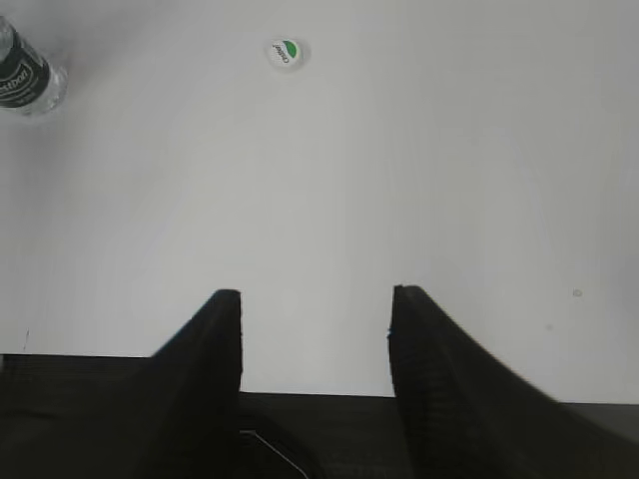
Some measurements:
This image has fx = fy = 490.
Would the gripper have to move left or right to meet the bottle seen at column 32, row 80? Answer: left
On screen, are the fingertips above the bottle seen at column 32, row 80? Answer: no
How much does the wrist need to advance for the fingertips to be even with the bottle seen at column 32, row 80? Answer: 337 mm
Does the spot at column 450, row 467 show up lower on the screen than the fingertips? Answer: yes
